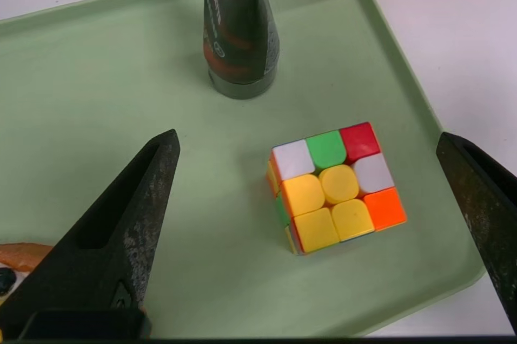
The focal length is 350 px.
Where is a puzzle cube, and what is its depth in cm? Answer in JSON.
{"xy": [336, 187], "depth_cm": 17.6}
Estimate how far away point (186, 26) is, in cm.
25.8
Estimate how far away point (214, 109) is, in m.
0.241
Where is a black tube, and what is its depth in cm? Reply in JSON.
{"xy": [239, 36], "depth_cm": 16.1}
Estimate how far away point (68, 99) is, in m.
0.234
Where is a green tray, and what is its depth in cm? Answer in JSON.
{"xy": [44, 89], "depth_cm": 23.5}
